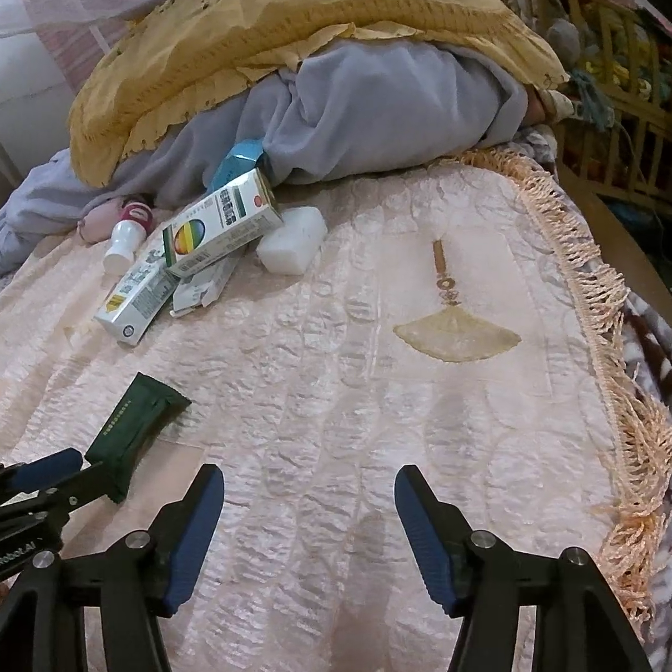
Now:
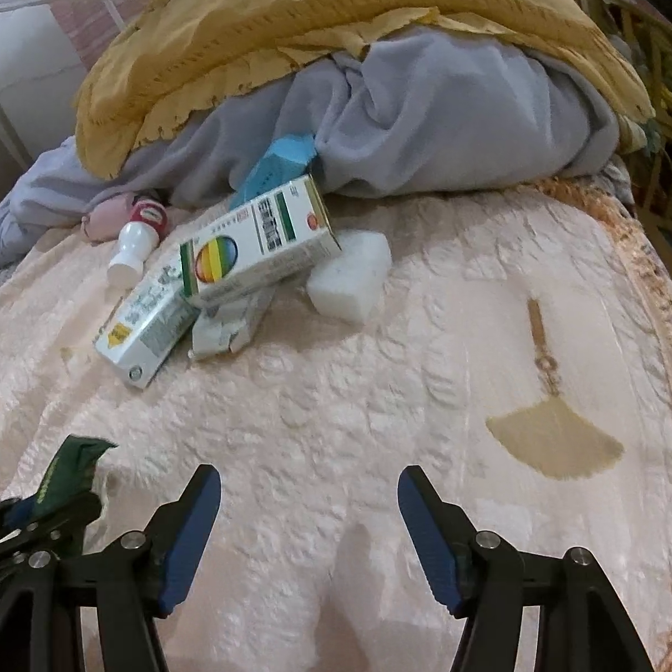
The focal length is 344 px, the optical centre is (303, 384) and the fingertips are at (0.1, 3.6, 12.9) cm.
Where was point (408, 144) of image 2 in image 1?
[332, 136]
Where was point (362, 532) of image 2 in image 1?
[296, 415]
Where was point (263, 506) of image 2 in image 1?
[224, 409]
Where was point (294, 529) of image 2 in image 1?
[245, 419]
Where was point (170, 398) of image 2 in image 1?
[156, 348]
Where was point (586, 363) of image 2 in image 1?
[483, 280]
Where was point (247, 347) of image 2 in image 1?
[215, 302]
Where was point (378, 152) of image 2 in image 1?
[308, 146]
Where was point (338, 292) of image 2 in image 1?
[279, 250]
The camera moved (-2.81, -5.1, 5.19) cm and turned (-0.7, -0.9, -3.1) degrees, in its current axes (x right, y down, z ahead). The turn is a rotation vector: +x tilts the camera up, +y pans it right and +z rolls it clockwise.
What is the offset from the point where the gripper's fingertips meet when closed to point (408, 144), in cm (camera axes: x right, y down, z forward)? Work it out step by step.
In image 1: (332, 136)
Lens distortion: too large to triangulate
Depth by eye ≈ 17.0 cm
Right of the camera ≈ 6.6 cm
Down from the camera ≈ -15.2 cm
Offset = (right, down, depth) − fingertips = (6.6, -15.2, 17.0) − (0.1, 3.6, 12.9) = (6.5, -18.8, 4.1) cm
Between the fingers? no
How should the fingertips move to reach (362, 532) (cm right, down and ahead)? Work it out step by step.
In image 1: (296, 415)
Lens distortion: too large to triangulate
Depth by eye ≈ 14.1 cm
Right of the camera ≈ 2.6 cm
Down from the camera ≈ 6.6 cm
Offset = (right, down, depth) − fingertips = (2.6, 6.6, 14.1) − (0.1, 3.6, 12.9) = (2.5, 3.0, 1.2) cm
Between the fingers? no
